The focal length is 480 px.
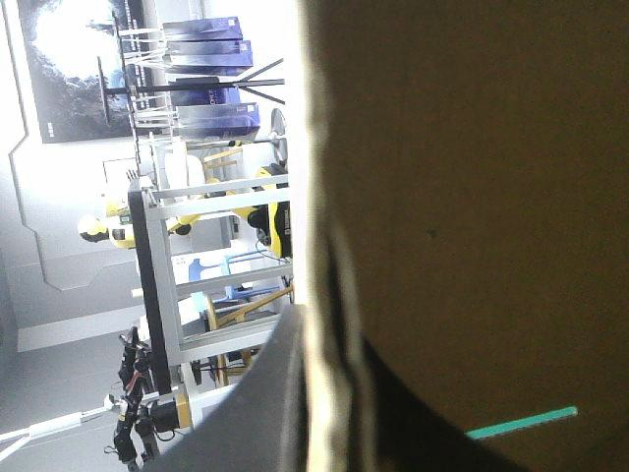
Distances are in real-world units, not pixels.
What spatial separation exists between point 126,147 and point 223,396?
10.779 ft

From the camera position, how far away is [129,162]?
16.054 feet

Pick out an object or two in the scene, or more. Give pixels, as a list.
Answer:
- board [472, 197]

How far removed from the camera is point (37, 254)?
4.90 m

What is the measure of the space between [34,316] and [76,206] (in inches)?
50.62

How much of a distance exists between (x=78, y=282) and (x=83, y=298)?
20.6 cm

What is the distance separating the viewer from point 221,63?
269.7 centimetres

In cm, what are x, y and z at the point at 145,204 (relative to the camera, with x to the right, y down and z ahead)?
(-71.1, -3.4, 210.2)

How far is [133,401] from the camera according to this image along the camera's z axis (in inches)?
89.36

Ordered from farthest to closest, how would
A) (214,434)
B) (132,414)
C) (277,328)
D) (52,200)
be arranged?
(52,200), (132,414), (277,328), (214,434)

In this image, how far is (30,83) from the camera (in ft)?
14.26

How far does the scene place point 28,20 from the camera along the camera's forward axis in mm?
4130

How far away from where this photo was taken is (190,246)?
5.93m

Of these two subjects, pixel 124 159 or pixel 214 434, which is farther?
pixel 124 159

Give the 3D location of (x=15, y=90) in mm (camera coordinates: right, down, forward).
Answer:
(-2610, -1069, 4340)

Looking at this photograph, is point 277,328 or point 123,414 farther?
point 123,414

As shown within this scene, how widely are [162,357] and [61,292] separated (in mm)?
3507

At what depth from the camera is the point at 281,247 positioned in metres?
4.58
